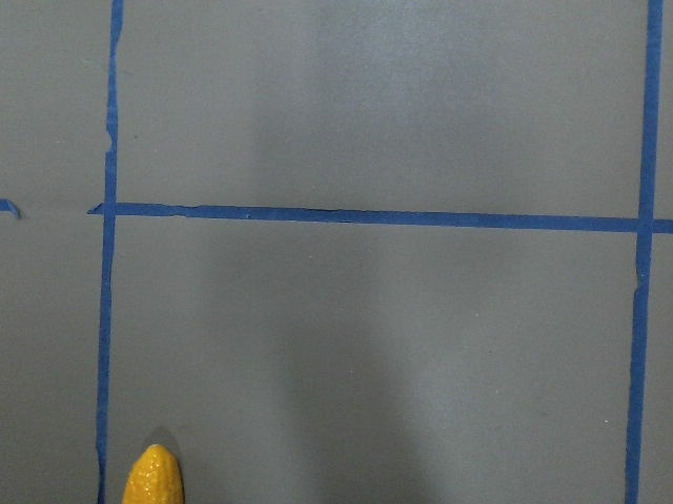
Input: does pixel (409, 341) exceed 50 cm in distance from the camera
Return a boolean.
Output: False
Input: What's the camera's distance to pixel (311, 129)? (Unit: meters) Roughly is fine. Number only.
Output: 0.37
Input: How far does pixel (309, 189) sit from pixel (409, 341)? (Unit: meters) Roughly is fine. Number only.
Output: 0.14
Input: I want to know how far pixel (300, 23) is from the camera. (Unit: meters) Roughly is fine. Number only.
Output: 0.37
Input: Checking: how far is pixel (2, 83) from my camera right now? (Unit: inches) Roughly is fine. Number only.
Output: 16
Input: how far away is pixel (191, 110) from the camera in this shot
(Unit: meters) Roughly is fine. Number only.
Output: 0.38
